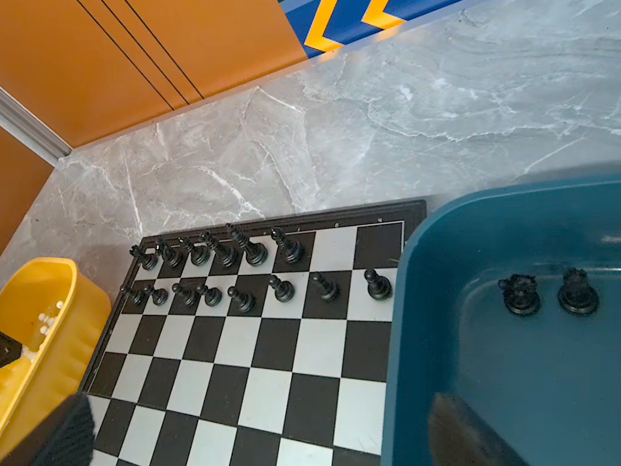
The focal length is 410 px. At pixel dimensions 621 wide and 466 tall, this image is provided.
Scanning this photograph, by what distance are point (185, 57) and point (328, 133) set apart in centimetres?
30.8

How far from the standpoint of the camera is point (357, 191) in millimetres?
372

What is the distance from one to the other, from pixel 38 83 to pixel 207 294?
618 mm

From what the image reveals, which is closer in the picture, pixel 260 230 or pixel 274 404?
pixel 274 404

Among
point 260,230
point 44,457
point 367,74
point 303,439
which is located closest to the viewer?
point 44,457

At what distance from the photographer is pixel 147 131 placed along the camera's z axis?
2.118ft

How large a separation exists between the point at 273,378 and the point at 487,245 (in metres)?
0.162

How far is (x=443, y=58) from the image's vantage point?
0.407m

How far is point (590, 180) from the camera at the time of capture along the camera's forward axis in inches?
8.57

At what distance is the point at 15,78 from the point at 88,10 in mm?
266

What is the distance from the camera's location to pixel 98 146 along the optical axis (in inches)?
28.16

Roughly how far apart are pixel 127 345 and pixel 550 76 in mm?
427

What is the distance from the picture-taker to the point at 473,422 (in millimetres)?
89

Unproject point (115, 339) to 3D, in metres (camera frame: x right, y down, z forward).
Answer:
(-0.193, 0.097, 0.390)

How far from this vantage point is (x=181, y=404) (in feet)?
1.042

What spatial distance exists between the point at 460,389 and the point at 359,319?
68mm

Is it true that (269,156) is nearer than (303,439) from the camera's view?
No

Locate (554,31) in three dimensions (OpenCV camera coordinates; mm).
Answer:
(206, -163, 360)

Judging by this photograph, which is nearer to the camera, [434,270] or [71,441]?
[71,441]

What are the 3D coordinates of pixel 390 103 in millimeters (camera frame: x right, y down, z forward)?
(77, -123, 408)

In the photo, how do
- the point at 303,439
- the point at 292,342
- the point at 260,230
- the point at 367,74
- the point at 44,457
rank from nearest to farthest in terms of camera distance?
the point at 44,457
the point at 303,439
the point at 292,342
the point at 260,230
the point at 367,74

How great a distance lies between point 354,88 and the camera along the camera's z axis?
1.462ft

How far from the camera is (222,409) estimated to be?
0.300 m
